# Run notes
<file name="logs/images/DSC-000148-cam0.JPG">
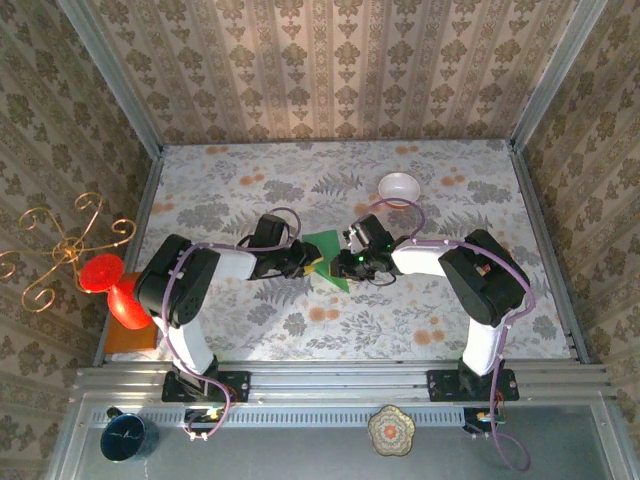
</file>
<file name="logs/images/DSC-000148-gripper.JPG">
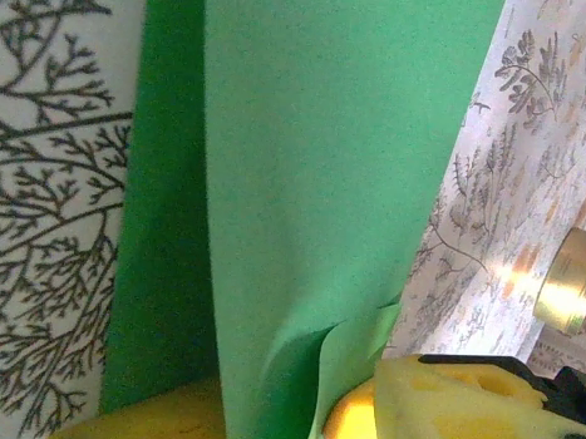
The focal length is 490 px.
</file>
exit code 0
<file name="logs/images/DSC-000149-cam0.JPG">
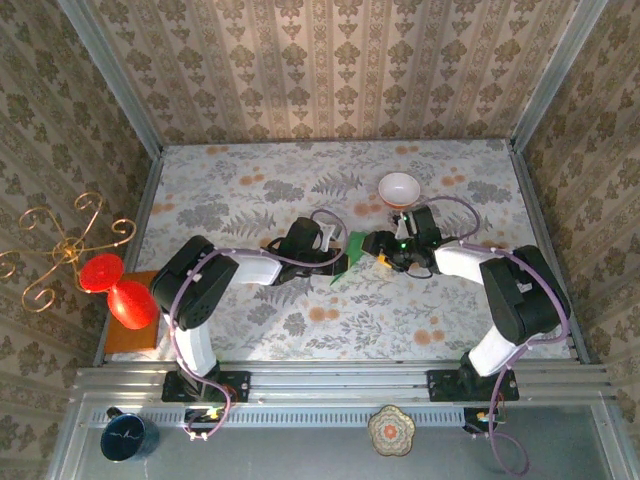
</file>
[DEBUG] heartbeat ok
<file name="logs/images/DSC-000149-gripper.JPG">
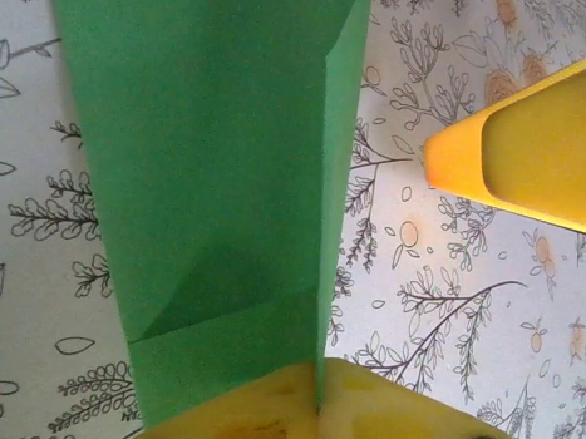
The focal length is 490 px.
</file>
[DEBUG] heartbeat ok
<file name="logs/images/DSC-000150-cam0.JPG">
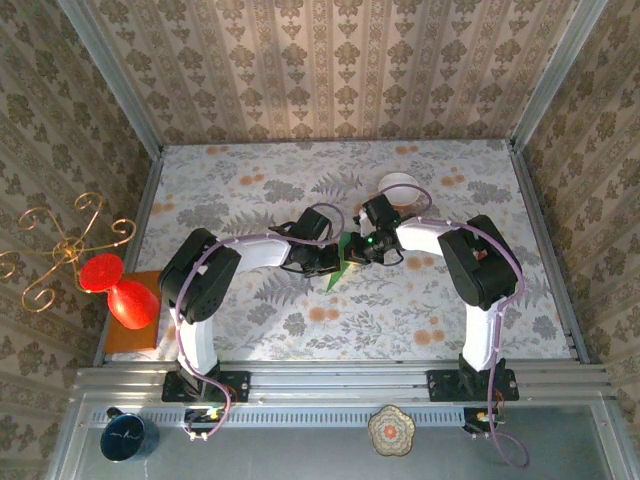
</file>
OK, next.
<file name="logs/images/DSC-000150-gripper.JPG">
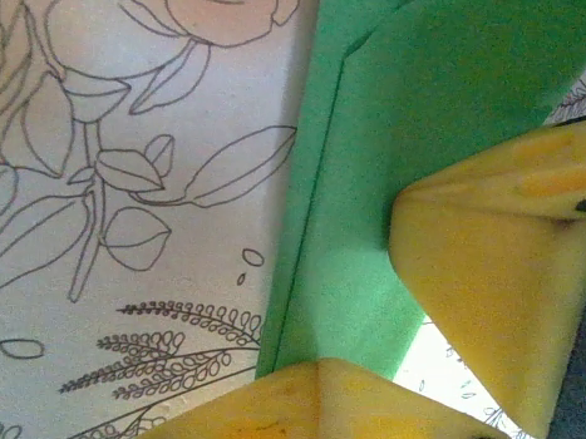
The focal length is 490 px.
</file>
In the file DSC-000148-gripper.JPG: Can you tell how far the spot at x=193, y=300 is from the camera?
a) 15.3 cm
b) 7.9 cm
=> b)
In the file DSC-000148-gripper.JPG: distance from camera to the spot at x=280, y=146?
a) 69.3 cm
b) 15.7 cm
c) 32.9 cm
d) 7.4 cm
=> d)
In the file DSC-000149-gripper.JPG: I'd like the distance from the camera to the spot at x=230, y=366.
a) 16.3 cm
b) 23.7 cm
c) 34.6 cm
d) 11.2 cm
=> d)
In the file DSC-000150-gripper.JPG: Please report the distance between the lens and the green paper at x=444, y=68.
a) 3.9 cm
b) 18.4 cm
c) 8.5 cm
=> c)
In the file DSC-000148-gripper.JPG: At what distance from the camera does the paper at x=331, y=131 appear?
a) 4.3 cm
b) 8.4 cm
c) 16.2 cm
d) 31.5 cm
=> b)
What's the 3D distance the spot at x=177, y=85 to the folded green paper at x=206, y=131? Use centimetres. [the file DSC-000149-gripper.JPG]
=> 1.2 cm.
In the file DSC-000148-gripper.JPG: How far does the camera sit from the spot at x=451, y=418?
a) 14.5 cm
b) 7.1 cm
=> b)
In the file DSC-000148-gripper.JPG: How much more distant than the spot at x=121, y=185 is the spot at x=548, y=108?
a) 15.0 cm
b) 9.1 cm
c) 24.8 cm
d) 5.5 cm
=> a)
